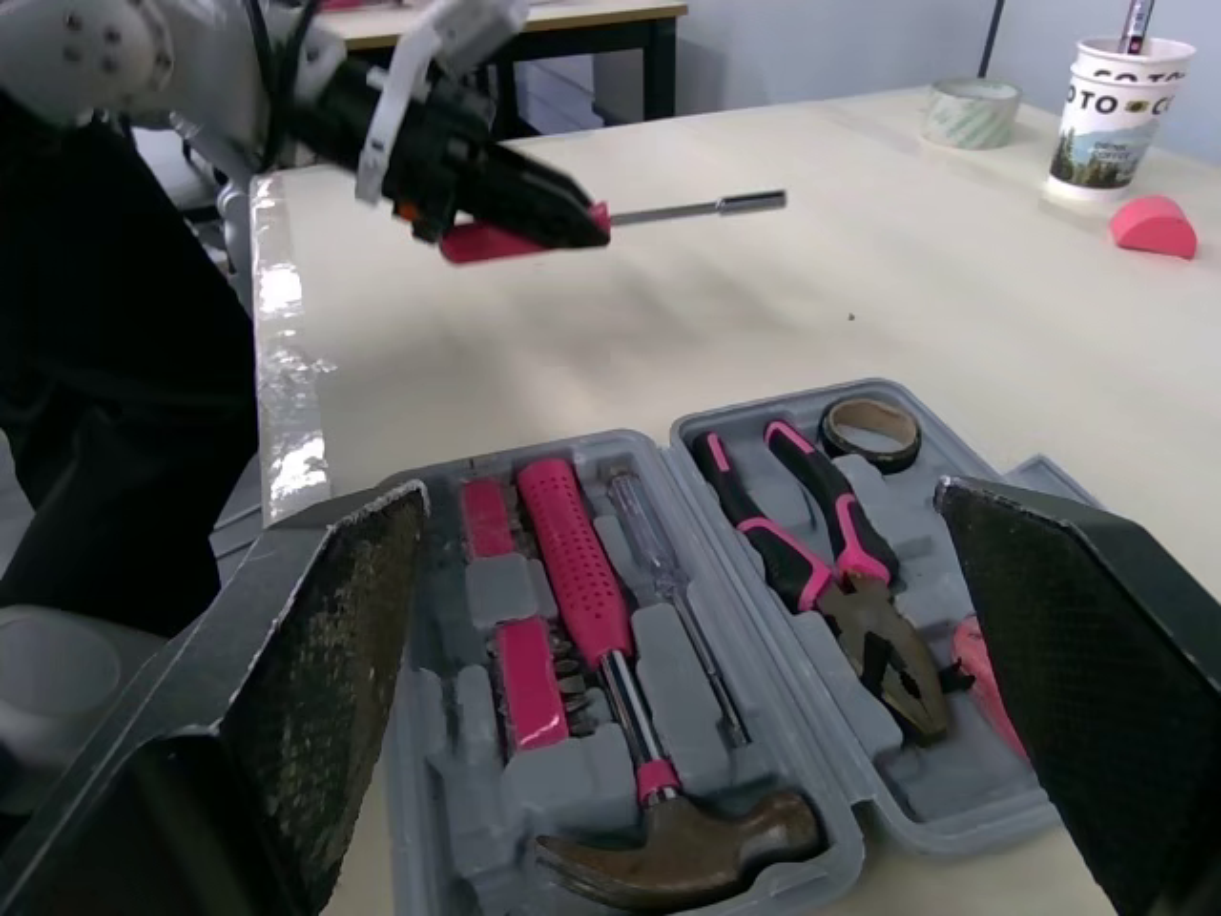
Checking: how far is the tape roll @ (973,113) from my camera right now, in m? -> 0.65
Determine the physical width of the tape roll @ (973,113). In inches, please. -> 3
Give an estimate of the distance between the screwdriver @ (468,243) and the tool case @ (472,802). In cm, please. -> 26
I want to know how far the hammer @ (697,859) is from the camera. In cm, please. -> 19
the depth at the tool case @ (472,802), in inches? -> 8
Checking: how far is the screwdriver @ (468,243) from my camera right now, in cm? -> 37
